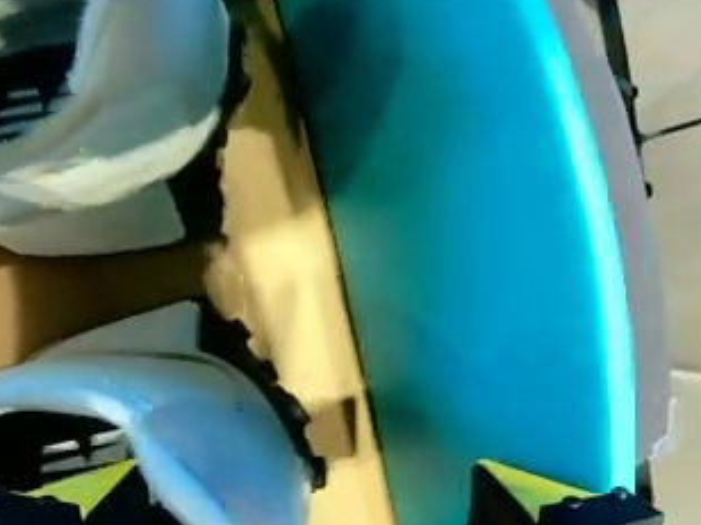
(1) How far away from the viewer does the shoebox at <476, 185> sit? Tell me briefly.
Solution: 11.0 cm from the camera.
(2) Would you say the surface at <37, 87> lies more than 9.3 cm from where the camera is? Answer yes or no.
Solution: yes
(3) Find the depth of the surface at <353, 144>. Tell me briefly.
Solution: Maybe 16.8 cm.
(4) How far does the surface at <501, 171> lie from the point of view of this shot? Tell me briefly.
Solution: The surface at <501, 171> sits about 10.0 cm away.
